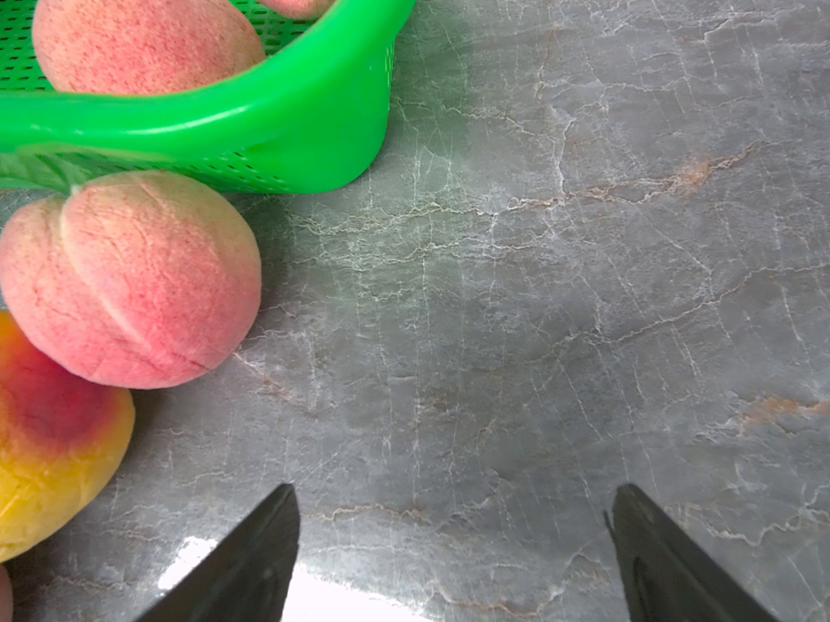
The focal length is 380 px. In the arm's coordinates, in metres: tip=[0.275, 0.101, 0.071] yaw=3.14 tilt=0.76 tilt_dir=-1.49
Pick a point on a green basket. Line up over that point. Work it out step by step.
Green basket: pixel (283, 128)
Where the gripper would land: (463, 473)
Gap right in the picture ~ -0.043 m
Gap up in the picture ~ 0.088 m
Picture right, in the arm's axes = (cos(yaw), sin(yaw)) = (cos(3.14), sin(3.14)) = (-1.000, 0.002)
Picture up, in the arm's axes = (-sin(yaw), cos(yaw)) = (-0.002, -1.000)
Move = gap right * picture right + gap up * picture up = -0.043 * (-1.000, 0.002) + 0.088 * (-0.002, -1.000) = (0.043, -0.088) m
Goal = tip + move = (0.275, 0.101) + (0.043, -0.088) = (0.318, 0.013) m
Distance to move = sqrt(0.043**2 + (-0.088)**2) = 0.098 m
Lined up before moving (within 0.02 m)? 0.098 >= 0.02, so no
